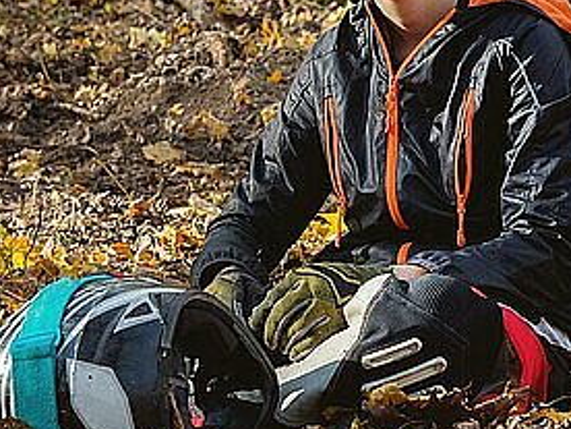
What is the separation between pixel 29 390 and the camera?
277 centimetres

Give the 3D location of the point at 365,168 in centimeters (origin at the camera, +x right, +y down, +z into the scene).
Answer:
(19, -11, 376)

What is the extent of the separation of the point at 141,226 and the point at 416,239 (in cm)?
209

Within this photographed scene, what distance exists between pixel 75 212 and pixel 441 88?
249cm

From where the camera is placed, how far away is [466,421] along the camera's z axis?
319 cm

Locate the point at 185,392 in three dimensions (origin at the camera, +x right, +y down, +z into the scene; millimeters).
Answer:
(-183, 324, 2918)

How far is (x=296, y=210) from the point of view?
3.96 meters

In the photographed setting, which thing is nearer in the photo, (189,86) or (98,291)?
(98,291)

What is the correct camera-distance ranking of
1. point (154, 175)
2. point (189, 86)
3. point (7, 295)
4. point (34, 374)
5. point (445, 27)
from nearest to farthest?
point (34, 374) → point (445, 27) → point (7, 295) → point (154, 175) → point (189, 86)

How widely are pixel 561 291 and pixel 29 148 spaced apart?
4.04 metres

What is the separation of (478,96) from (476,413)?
29.2 inches

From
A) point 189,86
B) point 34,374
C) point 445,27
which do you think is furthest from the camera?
point 189,86

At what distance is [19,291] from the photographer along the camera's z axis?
4555 mm

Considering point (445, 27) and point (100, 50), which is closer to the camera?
point (445, 27)

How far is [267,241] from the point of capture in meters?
3.93

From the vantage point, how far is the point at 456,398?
10.5 feet

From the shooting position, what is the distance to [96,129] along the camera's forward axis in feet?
24.1

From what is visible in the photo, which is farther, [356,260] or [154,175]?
[154,175]

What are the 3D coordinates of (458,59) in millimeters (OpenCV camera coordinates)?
(390, -350, 3609)

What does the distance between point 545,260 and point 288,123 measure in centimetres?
82

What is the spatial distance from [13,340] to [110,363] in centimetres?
19

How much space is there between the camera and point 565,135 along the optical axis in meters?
3.49

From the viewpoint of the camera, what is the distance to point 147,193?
20.6 feet
